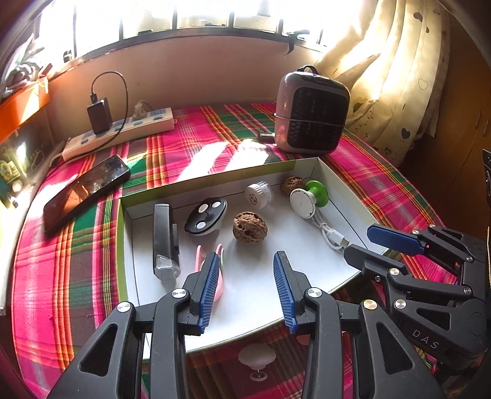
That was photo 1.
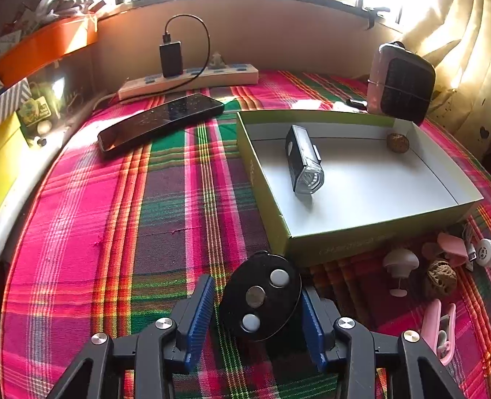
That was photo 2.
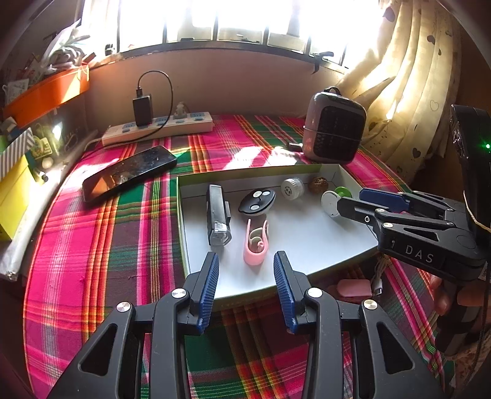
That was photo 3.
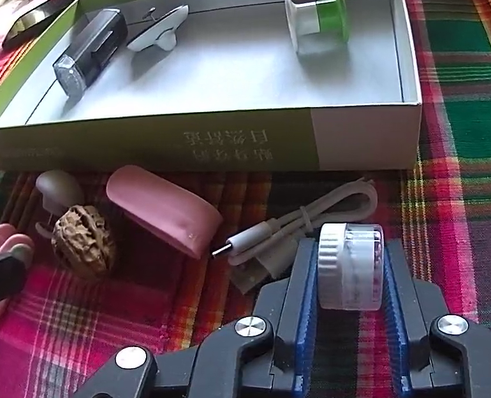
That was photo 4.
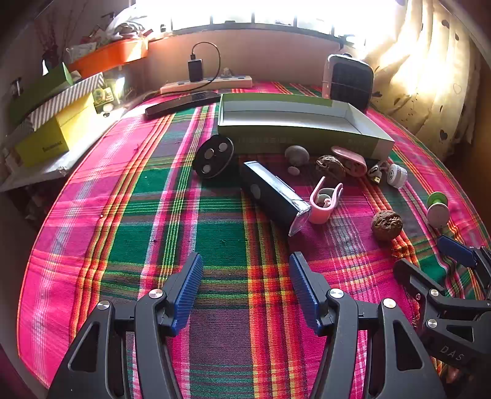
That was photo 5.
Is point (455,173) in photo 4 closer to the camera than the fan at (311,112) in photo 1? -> yes
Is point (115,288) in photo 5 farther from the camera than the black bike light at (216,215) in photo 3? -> no
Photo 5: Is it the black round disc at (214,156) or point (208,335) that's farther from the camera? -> the black round disc at (214,156)
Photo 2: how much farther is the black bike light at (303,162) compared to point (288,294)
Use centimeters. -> 6 centimeters
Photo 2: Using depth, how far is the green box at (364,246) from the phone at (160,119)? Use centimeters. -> 25 centimeters
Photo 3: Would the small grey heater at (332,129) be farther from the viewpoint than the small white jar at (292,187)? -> yes
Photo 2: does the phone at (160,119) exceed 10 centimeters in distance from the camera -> yes
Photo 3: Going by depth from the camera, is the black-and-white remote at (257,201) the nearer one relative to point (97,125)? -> yes
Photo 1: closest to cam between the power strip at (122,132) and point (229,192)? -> point (229,192)
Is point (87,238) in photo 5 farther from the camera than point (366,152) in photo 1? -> no
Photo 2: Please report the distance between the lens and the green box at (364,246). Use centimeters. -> 13 centimeters
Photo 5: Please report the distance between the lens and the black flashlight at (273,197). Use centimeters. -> 13 centimeters
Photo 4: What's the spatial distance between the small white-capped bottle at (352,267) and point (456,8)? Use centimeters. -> 19 centimeters
